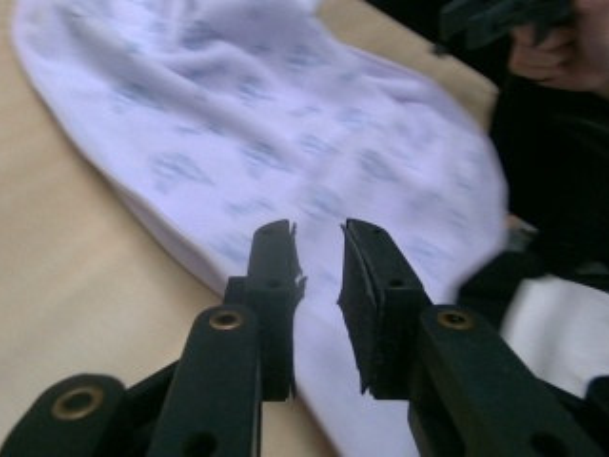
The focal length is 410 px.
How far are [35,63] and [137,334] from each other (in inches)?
6.68

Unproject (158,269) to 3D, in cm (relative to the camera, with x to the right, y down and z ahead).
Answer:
(-6.4, 1.8, 17.8)

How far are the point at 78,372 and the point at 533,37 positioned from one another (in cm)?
40.1

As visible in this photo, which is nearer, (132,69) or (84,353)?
(84,353)

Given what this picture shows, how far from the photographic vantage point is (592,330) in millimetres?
306

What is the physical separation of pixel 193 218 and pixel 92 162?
0.058 metres

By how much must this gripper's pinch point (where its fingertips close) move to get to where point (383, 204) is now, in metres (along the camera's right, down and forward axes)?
(0.048, -0.023, 0.153)

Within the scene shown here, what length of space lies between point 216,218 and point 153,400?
0.140 metres

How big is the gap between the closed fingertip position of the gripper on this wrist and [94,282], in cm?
9.9

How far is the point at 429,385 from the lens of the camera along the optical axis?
0.225ft

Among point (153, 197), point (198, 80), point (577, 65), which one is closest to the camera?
point (153, 197)

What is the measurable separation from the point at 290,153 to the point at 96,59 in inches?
5.10

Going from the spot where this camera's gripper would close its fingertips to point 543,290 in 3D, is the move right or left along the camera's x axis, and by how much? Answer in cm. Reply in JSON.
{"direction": "right", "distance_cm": 17.4}

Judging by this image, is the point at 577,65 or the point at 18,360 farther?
the point at 577,65

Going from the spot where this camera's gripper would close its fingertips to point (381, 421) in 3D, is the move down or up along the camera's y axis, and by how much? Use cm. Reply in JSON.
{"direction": "down", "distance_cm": 7.5}

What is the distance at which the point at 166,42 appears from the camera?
0.888 ft

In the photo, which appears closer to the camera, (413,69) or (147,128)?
(147,128)

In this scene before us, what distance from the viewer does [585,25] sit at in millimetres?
346

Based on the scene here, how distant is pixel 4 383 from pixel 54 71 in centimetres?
17.5

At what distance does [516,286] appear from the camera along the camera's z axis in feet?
1.024

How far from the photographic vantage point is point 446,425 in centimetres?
6.5

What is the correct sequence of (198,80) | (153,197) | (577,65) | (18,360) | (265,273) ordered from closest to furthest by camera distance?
1. (265,273)
2. (18,360)
3. (153,197)
4. (198,80)
5. (577,65)

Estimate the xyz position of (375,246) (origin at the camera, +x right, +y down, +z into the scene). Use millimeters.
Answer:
(15, 4, 92)

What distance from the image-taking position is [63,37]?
0.783 feet

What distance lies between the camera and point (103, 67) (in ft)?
0.787

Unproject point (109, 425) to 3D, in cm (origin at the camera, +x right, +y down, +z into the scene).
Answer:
(-2.4, 2.4, 4.9)

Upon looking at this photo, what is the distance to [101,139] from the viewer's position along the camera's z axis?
0.205 meters
